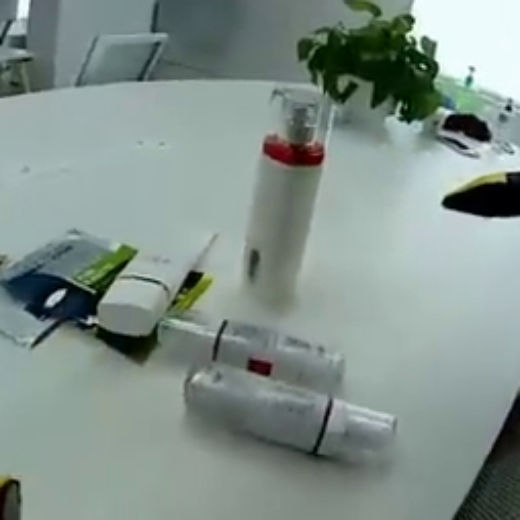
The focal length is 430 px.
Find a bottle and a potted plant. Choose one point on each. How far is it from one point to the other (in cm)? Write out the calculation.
Bottle: pixel (322, 424), depth ~ 23.1 cm
Potted plant: pixel (381, 54), depth ~ 89.9 cm
Difference in the image plane ~ 66.8 cm
Depth difference = 89.9 - 23.1 = 66.8 cm
Distance = sqrt(difference in the image plane**2 + depth difference**2) = sqrt(66.8**2 + 66.8**2) = 94.5 cm
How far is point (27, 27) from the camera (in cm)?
230.9
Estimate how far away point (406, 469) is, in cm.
24.4
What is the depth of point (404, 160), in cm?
87.1
